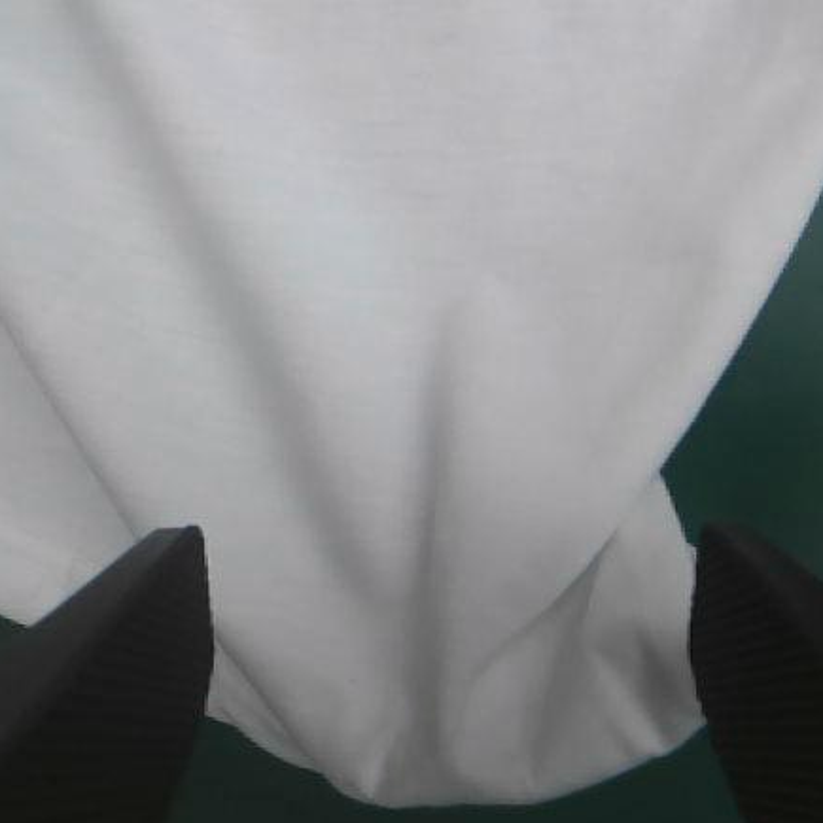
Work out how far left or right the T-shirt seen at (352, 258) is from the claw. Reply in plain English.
Seen from the wrist camera, the T-shirt is offset from the fingertips by 17 mm to the left.
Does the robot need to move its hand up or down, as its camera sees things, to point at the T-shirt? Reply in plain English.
In the camera picture, the vertical way to aim at the T-shirt is up.
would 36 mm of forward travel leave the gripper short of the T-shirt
yes
